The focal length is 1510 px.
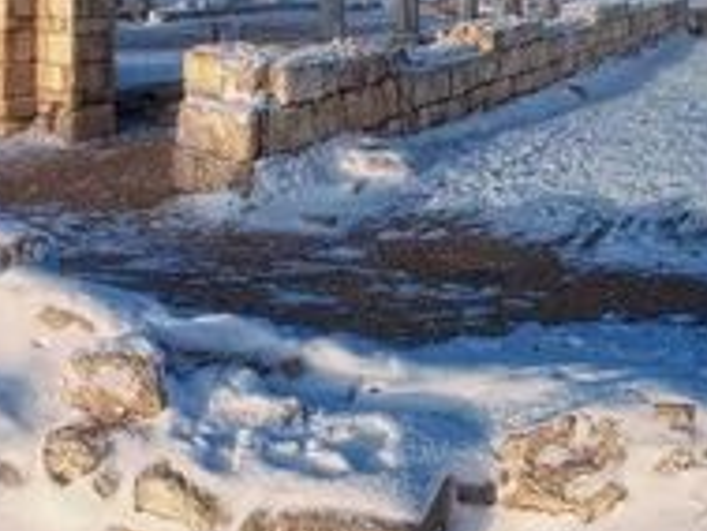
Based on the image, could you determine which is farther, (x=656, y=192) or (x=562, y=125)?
(x=562, y=125)

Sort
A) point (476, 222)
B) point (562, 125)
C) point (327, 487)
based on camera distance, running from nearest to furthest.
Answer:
point (327, 487) < point (476, 222) < point (562, 125)

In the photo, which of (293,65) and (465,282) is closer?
(465,282)

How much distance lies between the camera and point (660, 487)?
201 inches

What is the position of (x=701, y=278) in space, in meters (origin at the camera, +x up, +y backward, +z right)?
(-0.08, -8.61, 2.02)

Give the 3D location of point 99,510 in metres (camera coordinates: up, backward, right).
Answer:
(-0.86, -5.58, -0.88)

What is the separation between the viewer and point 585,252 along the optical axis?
9.44 m

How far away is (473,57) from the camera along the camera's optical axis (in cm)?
1493

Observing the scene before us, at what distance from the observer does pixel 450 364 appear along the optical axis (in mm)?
6172

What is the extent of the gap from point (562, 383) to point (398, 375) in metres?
0.70

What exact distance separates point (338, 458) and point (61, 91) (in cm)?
1082

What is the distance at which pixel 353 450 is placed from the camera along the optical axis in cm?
539

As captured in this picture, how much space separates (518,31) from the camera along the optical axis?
1608cm

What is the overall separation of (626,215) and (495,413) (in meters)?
4.95

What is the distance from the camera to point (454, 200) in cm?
1112

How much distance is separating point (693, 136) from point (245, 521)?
8.34 m

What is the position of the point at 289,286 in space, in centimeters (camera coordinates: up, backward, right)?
(-12, -890, -35)

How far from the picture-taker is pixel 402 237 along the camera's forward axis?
1012 centimetres

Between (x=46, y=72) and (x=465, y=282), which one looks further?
(x=46, y=72)

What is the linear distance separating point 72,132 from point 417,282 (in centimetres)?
738

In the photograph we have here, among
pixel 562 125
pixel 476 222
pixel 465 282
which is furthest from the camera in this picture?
pixel 562 125

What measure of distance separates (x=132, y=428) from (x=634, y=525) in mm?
1887

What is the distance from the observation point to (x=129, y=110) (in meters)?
17.0
